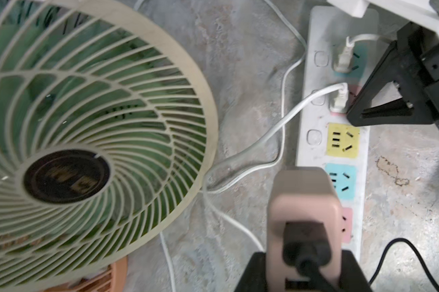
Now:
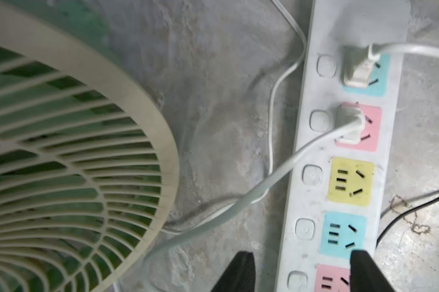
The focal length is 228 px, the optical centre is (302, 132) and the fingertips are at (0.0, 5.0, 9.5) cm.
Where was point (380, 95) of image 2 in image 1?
[360, 76]
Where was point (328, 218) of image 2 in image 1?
[328, 168]
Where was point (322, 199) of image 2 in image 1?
[322, 154]
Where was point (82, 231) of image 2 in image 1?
[159, 168]
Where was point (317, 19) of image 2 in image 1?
[312, 28]
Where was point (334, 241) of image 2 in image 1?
[333, 185]
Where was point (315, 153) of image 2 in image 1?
[315, 121]
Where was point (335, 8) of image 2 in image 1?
[325, 20]
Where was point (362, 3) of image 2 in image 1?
[344, 15]
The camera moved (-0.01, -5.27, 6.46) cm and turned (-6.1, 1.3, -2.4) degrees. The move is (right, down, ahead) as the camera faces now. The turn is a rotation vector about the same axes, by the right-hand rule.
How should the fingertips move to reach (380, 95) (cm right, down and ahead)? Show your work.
Same point in image 1: (360, 76)
Lens distortion: small, but non-square pixels can throw off triangulation
Depth by eye ≈ 17.9 cm
Right of the camera ≈ 6.2 cm
Down from the camera ≈ -2.7 cm
Offset = (right, down, depth) - fingertips = (6.2, -2.7, 17.9) - (0.0, 5.0, 9.5) = (6.2, -7.7, 8.4) cm
Would closing now pinch that exact spot? no
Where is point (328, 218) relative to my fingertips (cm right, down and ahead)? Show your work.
Same point in image 1: (328, 168)
Lens distortion: small
Without the rotation = (328, 168) rotated by (6.1, -1.3, 2.4) degrees = (322, 144)
Disparity in y = 144 - 218 = -74 px
Pixels from centre = 144 - 132 = 12 px
Depth = (focal length · move down - pixels from centre · move ahead) / disparity = (228 · (-5.27) - 12 · 6.46) / (-74) = (-1201.56 - 77.52) / (-74) = -1279.08 / (-74) = 17.3 cm
Right of the camera ≈ 2.0 cm
Down from the camera ≈ 6.2 cm
Offset = (right, down, depth) - fingertips = (2.0, 6.2, 17.3) - (0.0, 5.0, 9.5) = (2.0, 1.2, 7.8) cm
Would closing now pinch that exact spot? no
